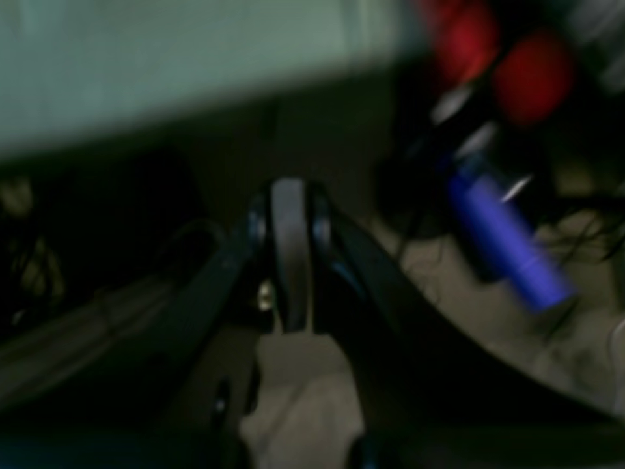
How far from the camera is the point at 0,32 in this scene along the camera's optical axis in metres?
0.119

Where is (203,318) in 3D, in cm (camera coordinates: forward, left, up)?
(6.5, 2.0, -1.6)

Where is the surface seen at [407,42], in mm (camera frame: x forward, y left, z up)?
(127, -34, 68)

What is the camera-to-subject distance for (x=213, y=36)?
0.123 metres

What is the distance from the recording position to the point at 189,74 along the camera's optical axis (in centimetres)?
12.3

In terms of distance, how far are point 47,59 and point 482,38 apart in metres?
0.151

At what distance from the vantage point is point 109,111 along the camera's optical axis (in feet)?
0.403

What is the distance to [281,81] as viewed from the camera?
128 mm

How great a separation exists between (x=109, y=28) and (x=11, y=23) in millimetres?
34

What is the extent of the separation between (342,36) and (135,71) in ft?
0.240

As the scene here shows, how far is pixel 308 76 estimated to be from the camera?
129 mm

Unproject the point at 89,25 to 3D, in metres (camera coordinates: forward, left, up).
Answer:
(0.121, 0.077, 0.073)

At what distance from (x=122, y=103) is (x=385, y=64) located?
96mm

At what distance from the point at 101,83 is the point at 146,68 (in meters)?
0.017

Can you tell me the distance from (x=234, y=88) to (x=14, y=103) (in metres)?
0.077

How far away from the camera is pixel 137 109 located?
123 millimetres

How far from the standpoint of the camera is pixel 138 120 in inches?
4.90

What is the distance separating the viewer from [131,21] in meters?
0.121
